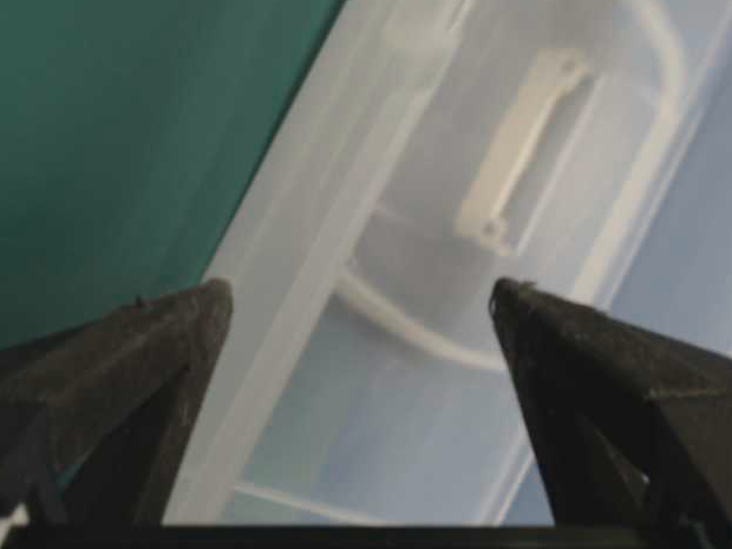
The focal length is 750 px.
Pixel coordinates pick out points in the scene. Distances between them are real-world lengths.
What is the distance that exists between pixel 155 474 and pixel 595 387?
0.243 ft

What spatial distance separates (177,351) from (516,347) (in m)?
0.065

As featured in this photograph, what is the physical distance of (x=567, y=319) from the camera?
5.05 inches

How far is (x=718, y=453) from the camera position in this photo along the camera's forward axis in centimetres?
8.8

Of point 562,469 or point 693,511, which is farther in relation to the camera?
point 562,469

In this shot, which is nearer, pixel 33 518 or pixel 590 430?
pixel 33 518

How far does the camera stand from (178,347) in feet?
0.442

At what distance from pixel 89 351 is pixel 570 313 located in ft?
0.265

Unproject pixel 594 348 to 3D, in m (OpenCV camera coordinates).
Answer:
(0.034, 0.011, 0.113)

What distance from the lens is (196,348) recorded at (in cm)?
14.5

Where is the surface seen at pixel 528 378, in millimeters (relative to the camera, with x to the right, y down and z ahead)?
(31, 20, 144)

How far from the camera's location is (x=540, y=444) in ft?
0.445

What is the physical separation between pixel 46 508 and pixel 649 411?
0.245ft

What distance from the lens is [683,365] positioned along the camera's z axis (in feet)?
0.342

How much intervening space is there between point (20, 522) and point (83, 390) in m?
0.019

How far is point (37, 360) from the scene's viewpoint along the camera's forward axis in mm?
106

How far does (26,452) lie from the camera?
89mm

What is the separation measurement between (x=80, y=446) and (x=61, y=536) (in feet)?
0.037

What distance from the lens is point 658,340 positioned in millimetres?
117

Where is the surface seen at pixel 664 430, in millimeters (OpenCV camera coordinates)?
(35, 18, 89)
